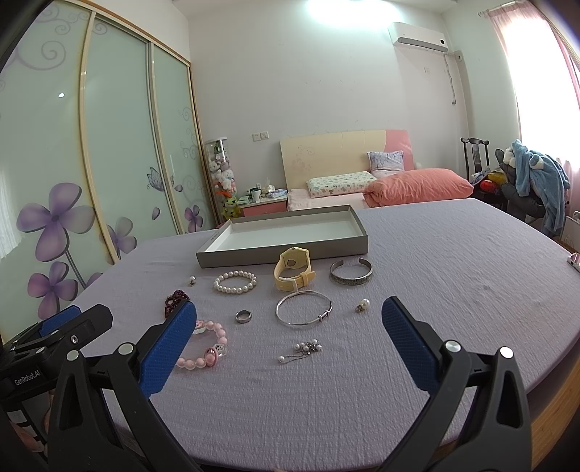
How far back is point (204, 107) relative to point (321, 315), as seen by the camera? Answer in a sentence.
Answer:
The depth of point (204, 107) minus the depth of point (321, 315) comes out to 187.1 centimetres.
How far back is point (219, 190) relative to point (125, 94), as seen by the camera? Answer in a sentence.
Answer:
The depth of point (219, 190) minus the depth of point (125, 94) comes out to 128.2 centimetres.
How far back is point (312, 313) relative to point (318, 375), as seen by the camera? Answer in a sentence.
Answer:
The depth of point (312, 313) minus the depth of point (318, 375) comes out to 8.5 centimetres.
Quick one: depth of point (190, 257)? Tell me briefly.
Answer:
Along the camera's viewing axis, point (190, 257) is 48.6 centimetres out.
